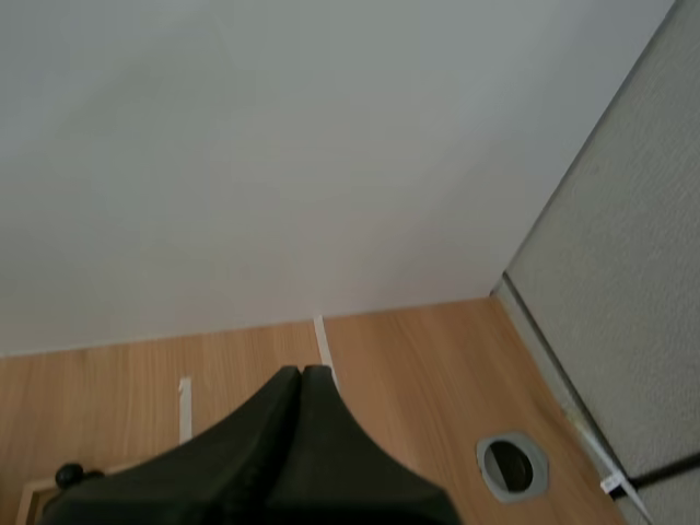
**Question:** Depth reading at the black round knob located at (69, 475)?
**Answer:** ~36.7cm.

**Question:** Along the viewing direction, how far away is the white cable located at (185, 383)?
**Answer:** ~47.7cm.

